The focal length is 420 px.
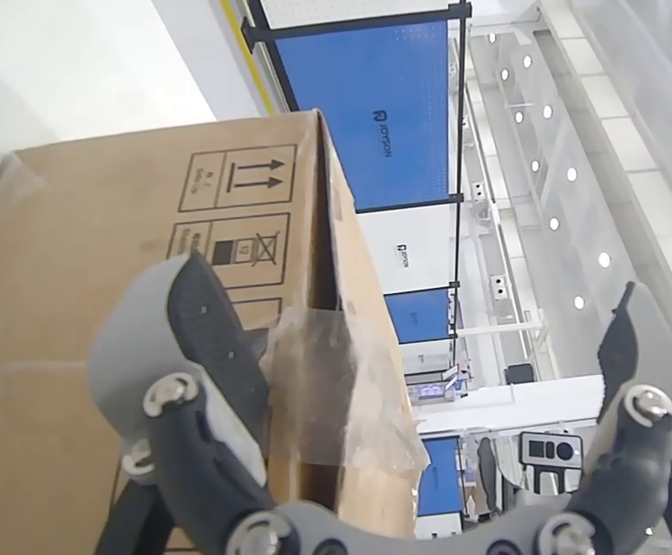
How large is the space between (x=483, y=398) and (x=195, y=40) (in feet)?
21.919

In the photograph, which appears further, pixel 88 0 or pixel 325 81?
pixel 325 81

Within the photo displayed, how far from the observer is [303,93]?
2471 millimetres

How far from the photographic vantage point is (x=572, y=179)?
7.476m

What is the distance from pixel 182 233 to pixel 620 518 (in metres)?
0.160

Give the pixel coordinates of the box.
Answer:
(27, 375)

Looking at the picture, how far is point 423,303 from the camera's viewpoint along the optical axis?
462.2cm

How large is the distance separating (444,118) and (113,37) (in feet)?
8.278

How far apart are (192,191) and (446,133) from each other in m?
2.746

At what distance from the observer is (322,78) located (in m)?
2.381

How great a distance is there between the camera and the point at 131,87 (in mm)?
333

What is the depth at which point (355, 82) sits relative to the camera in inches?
93.98

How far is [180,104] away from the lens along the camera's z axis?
0.396 metres

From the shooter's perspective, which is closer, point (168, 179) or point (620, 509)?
point (620, 509)

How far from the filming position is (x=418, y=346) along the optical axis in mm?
5650

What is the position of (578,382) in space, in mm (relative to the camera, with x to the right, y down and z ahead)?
(4180, 1860, 6578)

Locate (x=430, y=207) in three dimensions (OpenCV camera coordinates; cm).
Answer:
(75.8, -56.2, 326.0)

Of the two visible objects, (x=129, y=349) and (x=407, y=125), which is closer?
(x=129, y=349)
